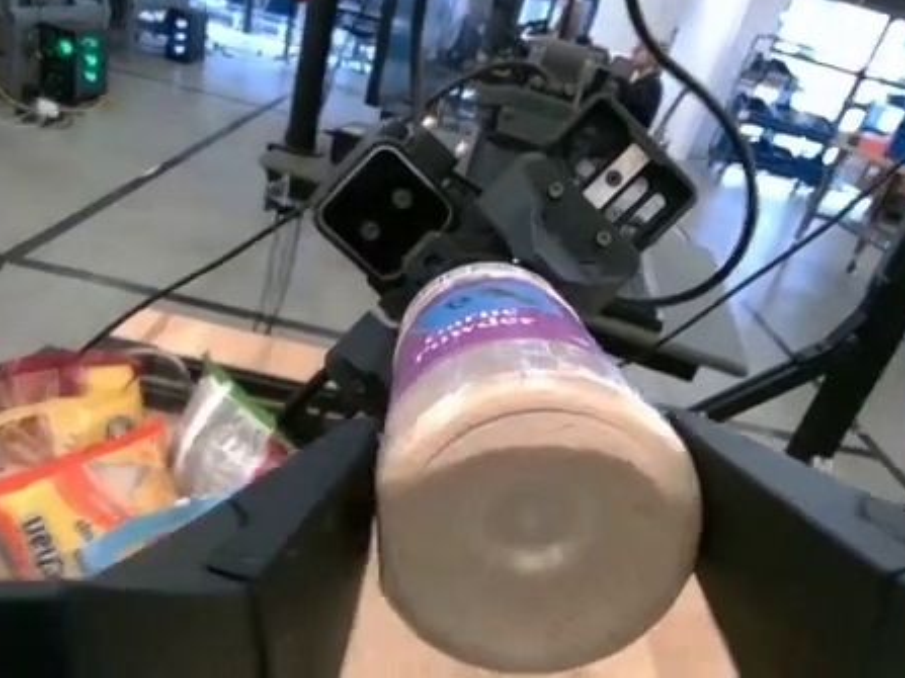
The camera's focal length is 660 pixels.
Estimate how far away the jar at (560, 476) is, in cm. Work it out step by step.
Physical span: about 4.4 cm
Edges: (379, 449), (701, 497)
Span in pixels = sqrt((701 - 379)^2 + (497 - 449)^2) = 326 px
Depth = focal length * physical span / span in pixels = 660 * 4.4 / 326 = 8.9 cm
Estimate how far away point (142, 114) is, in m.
4.424
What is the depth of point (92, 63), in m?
4.216
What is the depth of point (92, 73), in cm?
424.5
